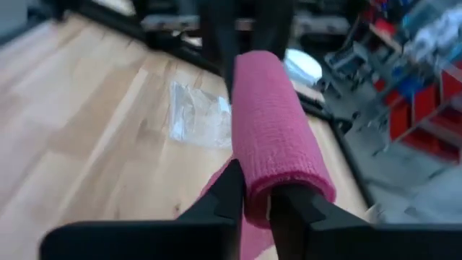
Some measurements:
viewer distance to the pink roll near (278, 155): 3.4 inches
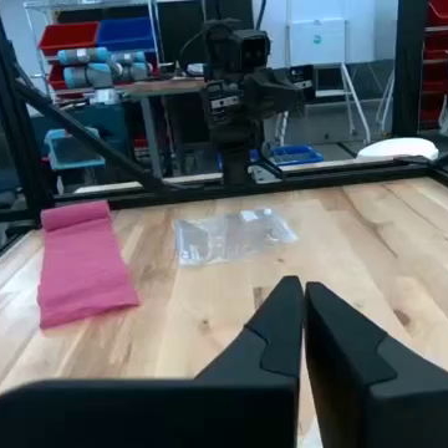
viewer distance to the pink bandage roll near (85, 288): 18.1 inches
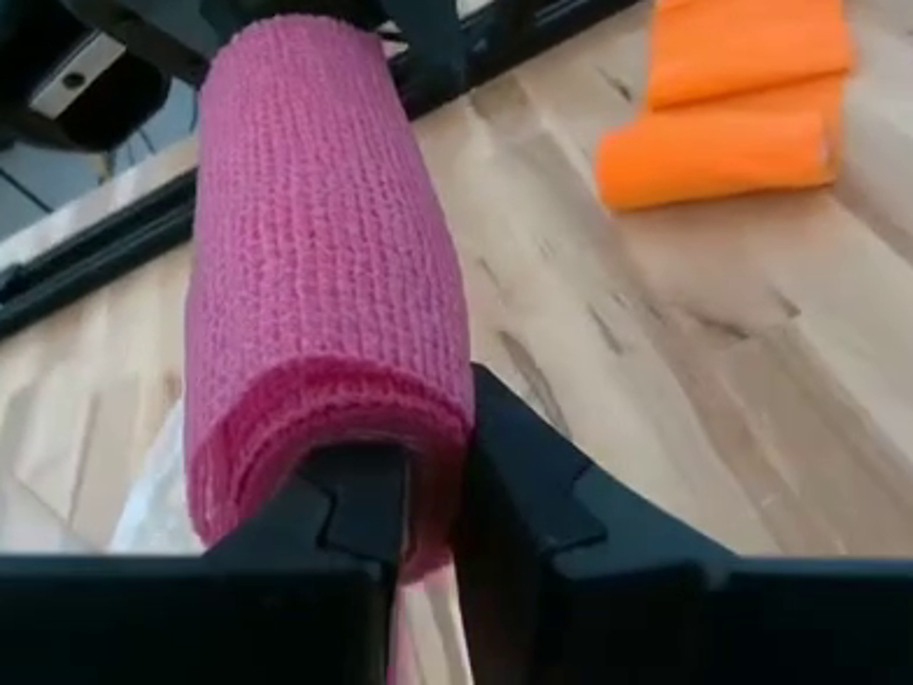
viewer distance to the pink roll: 3.4 inches
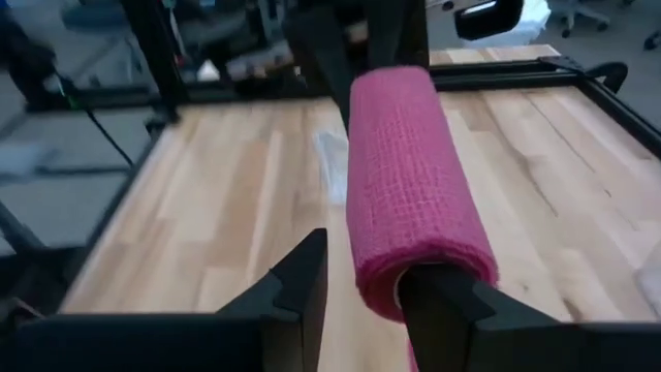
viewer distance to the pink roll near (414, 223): 3.2 inches
